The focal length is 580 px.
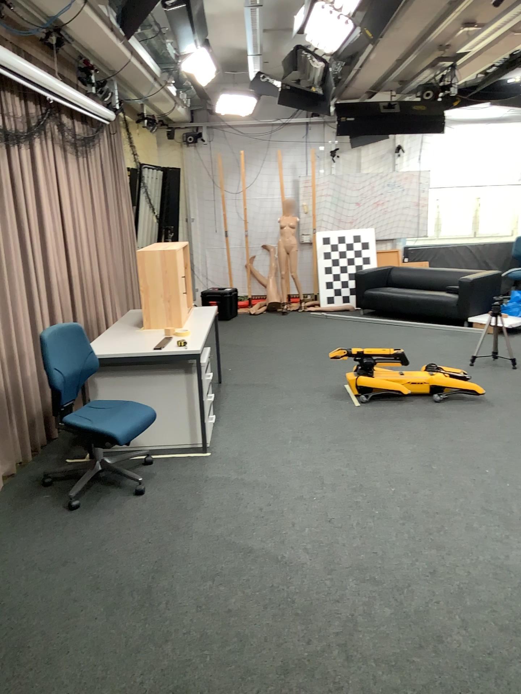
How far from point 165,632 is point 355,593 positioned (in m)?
0.79

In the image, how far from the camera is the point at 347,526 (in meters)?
2.95

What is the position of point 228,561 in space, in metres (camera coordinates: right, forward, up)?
(-0.15, 2.69, -1.04)

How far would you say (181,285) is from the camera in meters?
4.49

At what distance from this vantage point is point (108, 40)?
13.7ft

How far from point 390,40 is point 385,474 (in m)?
3.15

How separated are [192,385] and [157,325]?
2.42 ft

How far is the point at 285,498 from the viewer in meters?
3.25

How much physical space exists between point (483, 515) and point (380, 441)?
41.3 inches

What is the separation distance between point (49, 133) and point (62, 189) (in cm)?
44

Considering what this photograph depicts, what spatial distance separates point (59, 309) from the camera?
438cm

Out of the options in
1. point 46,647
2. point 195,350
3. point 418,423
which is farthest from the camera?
point 418,423

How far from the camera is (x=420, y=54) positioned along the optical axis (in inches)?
188

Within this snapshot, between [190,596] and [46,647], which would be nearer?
[46,647]

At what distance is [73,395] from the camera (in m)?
3.50

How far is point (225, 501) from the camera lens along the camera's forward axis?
128 inches

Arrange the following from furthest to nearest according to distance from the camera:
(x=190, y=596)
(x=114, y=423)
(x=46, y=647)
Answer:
(x=114, y=423) → (x=190, y=596) → (x=46, y=647)

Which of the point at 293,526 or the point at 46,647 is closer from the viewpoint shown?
the point at 46,647

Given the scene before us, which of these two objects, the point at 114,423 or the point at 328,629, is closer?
the point at 328,629

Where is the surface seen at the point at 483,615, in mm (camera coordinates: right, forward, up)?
(884, 2281, -1093)

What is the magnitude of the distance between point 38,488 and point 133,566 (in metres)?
1.10

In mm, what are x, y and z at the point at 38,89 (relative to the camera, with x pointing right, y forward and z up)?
(-1404, 3658, 1586)

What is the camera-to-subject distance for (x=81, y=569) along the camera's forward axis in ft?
8.72
